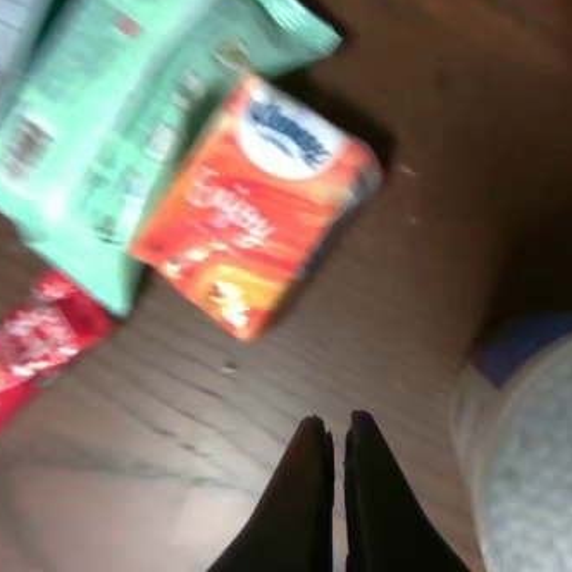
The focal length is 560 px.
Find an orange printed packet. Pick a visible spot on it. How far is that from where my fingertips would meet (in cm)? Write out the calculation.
Where the fingertips would meet: pixel (326, 464), depth ≈ 9.5 cm
Orange printed packet: pixel (281, 173), depth ≈ 17.7 cm
Forward = object depth - fingertip depth = 17.7 - 9.5 = 8.2 cm
Right of the fingertips ≈ -1.4 cm
Down from the fingertips ≈ -6.2 cm
Distance = sqrt(forward^2 + right^2 + down^2) = sqrt(8.2^2 + (-1.4)^2 + (-6.2)^2) = 10.4 cm
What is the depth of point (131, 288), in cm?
21.2
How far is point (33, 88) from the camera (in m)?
0.198
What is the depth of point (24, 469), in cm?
21.3
